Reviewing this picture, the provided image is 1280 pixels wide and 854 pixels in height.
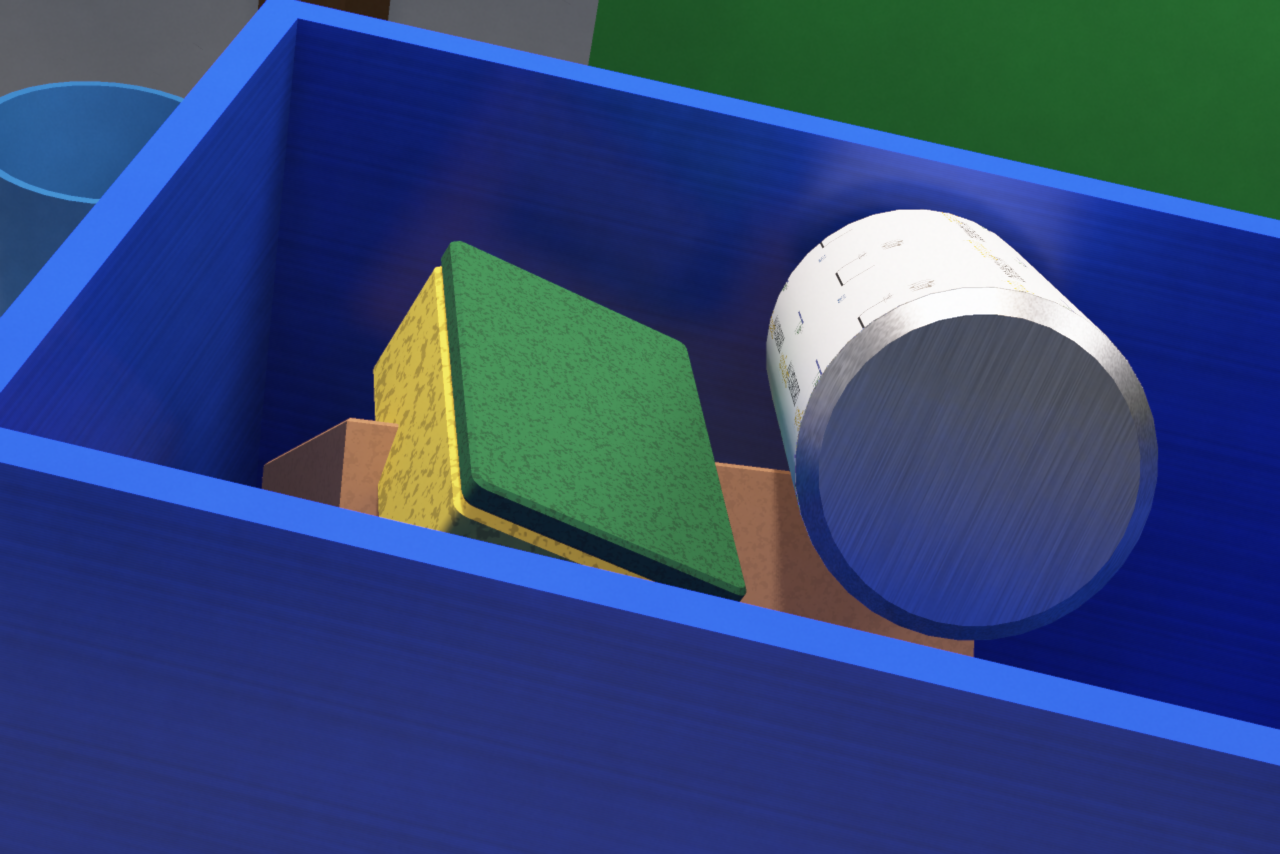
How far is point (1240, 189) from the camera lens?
97.8 centimetres

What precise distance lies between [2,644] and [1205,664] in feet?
1.03

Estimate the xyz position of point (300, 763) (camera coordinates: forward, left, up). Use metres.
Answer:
(0.404, 0.058, -0.058)

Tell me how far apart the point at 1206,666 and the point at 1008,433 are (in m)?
0.19

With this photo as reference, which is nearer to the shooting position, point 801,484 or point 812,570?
point 801,484

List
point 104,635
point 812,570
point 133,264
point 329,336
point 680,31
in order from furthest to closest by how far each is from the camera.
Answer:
point 680,31
point 329,336
point 812,570
point 133,264
point 104,635

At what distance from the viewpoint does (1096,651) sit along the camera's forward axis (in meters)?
0.59

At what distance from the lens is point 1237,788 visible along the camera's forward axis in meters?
0.37

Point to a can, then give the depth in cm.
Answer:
[955, 428], 42.3 cm

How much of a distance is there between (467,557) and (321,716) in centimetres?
4.2

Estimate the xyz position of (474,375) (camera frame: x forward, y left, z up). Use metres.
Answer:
(0.463, 0.032, 0.010)

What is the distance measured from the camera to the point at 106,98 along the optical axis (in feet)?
2.58

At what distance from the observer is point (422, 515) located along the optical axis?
17.71 inches

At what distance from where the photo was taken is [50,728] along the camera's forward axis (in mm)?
409

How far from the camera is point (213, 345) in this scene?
0.54 metres

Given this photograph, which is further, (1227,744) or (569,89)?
(569,89)

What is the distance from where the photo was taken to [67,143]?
2.590 feet

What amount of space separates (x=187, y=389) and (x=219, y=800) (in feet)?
0.44
